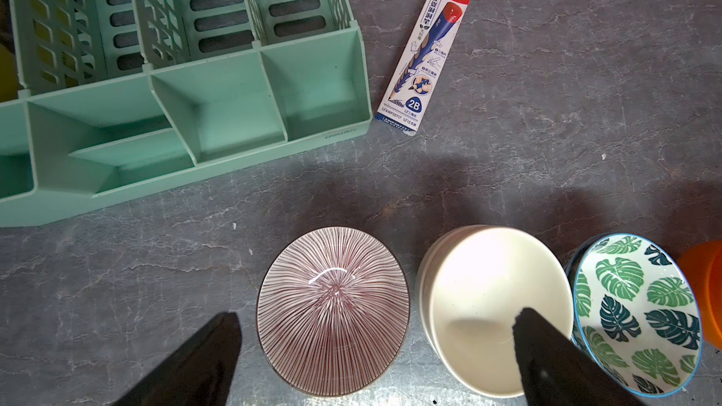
Q: For the purple-grey bowl near [332, 315], is its width over 9 centimeters?
A: Yep.
Q: What is the direct line distance between the purple-grey bowl near [332, 315] and the cream bowl near [491, 298]?
A: Roughly 14.6 centimeters.
